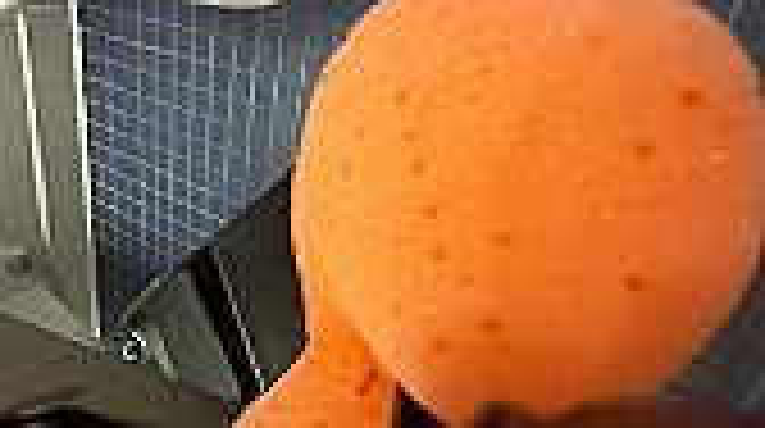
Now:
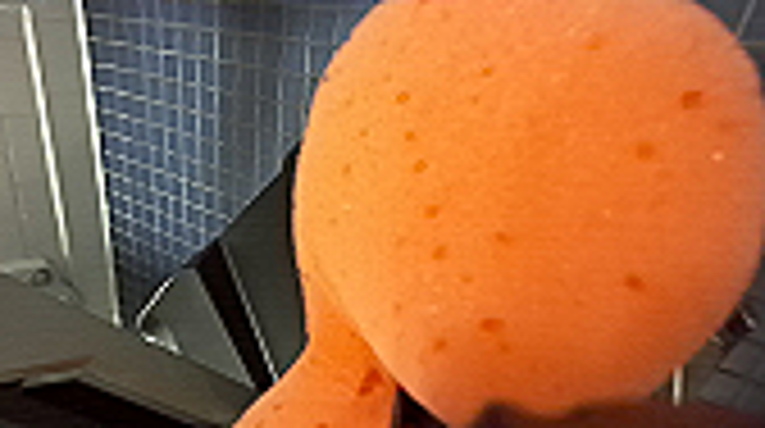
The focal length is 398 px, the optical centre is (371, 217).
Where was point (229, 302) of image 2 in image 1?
[220, 307]
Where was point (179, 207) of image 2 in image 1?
[166, 202]
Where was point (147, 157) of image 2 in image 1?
[138, 152]
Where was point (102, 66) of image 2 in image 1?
[92, 56]
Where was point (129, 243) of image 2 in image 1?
[111, 234]
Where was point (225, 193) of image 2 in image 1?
[215, 193]
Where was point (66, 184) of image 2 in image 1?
[50, 173]
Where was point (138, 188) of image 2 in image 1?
[126, 182]
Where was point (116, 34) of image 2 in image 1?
[110, 27]
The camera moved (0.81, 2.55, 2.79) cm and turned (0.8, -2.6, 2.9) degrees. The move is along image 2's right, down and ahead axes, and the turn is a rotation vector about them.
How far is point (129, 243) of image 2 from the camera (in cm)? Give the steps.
Same point in image 1: (111, 234)
Lens distortion: small
With the camera's turn undone = (111, 234) rotated by (-0.8, 2.6, -2.9) degrees = (137, 251)
Shift in x = 137 - 129 = 8 px, too small to triangulate
Depth ~ 104.2 cm
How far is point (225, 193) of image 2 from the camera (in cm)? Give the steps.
Same point in image 1: (215, 193)
Lens distortion: small
With the camera's turn undone = (215, 193) rotated by (-0.8, 2.6, -2.9) degrees = (235, 206)
Shift in y = 206 - 193 = 13 px
Pixels from centre = 206 - 217 = -11 px
Depth = (focal length * move down - pixels from centre * move ahead) / shift = (398 * 2.55 - (-11) * 2.79) / 13 = (1014.9 - (-30.69)) / 13 = 1045.59 / 13 = 80.4 cm
